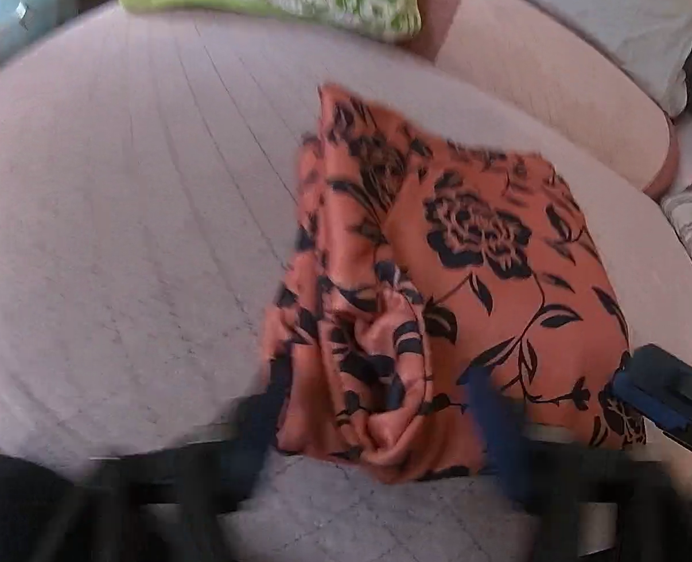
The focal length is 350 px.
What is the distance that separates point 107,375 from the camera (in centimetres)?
14.1

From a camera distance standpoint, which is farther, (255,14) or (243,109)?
(255,14)

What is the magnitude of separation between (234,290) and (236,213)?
58mm

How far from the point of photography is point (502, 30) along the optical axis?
0.516 metres

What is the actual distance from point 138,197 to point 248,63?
0.790 feet

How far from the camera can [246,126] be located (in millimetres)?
272

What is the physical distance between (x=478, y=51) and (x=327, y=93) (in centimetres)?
53.8

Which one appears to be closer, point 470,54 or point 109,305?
point 109,305

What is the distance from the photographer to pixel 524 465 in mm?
65

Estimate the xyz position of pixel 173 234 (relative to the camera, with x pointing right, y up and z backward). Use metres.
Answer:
(-0.105, 0.027, -0.194)

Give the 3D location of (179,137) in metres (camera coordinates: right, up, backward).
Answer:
(-0.135, 0.112, -0.242)

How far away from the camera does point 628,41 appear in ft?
1.649

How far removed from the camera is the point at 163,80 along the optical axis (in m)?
0.283

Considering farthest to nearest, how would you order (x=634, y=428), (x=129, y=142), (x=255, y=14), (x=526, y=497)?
(x=255, y=14) → (x=129, y=142) → (x=634, y=428) → (x=526, y=497)

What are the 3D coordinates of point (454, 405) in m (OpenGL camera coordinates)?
(0.040, -0.047, -0.123)

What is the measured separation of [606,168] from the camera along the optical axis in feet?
1.864

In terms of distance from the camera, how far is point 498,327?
0.495ft

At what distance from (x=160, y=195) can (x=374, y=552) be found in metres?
0.244

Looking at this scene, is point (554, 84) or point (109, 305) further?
point (554, 84)

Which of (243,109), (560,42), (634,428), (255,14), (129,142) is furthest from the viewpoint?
(560,42)

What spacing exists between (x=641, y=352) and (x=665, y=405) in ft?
0.102

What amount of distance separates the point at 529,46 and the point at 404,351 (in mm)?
725

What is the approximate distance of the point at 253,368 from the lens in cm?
16.8
